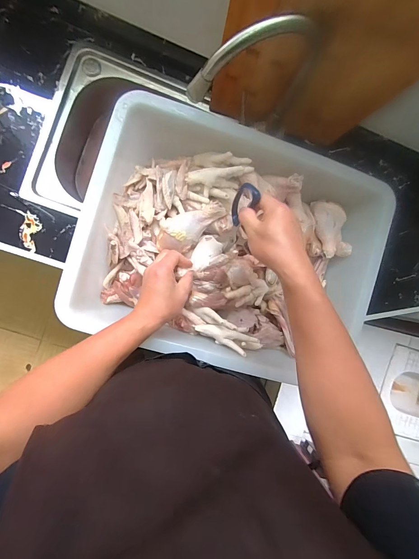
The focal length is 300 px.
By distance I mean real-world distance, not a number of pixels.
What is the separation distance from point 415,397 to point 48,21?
1.905 meters

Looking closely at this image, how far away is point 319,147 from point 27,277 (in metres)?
1.161

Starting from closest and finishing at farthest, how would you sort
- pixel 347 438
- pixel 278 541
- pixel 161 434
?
pixel 278 541 → pixel 161 434 → pixel 347 438

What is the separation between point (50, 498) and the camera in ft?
0.580

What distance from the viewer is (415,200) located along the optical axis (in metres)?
0.664

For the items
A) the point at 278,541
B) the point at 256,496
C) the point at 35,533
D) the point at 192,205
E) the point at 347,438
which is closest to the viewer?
the point at 35,533

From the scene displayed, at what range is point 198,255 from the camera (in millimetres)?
506

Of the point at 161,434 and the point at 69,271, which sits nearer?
the point at 161,434

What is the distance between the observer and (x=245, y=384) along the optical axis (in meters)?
0.354

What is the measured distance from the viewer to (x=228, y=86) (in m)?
0.509

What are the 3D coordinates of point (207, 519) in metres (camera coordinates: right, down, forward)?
(-0.002, 0.149, 0.184)

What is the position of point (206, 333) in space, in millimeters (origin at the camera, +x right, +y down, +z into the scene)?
(-6, 94, 512)

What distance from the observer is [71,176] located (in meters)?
0.600

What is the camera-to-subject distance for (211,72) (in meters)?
0.351

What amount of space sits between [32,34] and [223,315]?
0.616 meters

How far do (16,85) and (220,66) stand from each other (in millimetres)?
429

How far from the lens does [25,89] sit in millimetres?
544

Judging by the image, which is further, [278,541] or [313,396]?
[313,396]

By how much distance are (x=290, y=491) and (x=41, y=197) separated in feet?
1.986

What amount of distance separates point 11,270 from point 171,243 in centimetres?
100.2

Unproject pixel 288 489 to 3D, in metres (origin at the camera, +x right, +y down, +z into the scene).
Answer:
(0.058, 0.154, 0.217)

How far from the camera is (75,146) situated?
59.1 centimetres

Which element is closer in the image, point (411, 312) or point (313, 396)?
point (313, 396)
